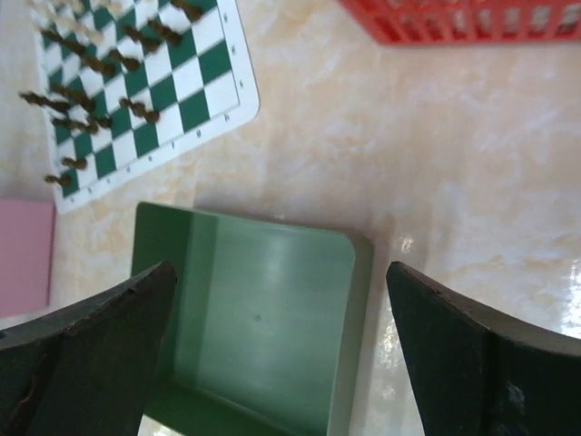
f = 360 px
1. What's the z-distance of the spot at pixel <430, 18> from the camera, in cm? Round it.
roughly 23 cm
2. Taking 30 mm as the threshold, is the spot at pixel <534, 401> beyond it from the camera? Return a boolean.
true
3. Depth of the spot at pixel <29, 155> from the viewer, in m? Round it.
roughly 0.51 m
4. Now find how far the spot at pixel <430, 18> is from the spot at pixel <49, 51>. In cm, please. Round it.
roughly 52 cm
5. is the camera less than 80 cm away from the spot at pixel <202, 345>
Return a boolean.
true
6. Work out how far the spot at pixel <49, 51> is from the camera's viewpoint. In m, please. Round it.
roughly 0.50 m
